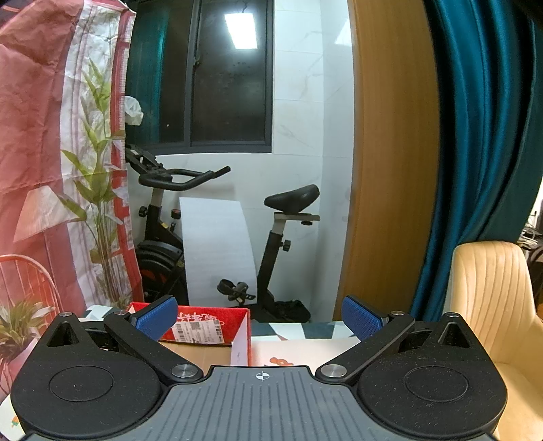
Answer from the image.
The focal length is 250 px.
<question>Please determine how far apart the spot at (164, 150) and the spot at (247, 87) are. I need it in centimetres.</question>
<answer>63 centimeters.</answer>
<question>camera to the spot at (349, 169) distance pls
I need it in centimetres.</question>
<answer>84 centimeters.</answer>
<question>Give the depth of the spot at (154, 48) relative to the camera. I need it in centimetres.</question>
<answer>126 centimeters.</answer>
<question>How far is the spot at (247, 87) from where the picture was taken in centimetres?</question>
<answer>132 centimeters.</answer>
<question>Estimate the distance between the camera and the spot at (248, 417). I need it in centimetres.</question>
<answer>4 centimeters.</answer>
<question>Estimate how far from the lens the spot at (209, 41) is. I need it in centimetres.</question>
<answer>122 centimeters.</answer>
